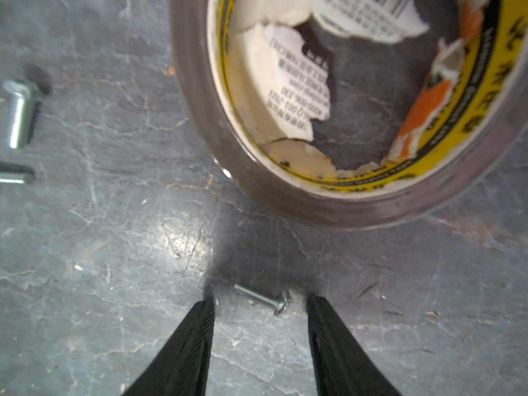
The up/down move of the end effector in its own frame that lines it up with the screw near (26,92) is 82 mm up.
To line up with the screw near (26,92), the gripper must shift left.
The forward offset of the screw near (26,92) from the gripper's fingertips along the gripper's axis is 17 mm.
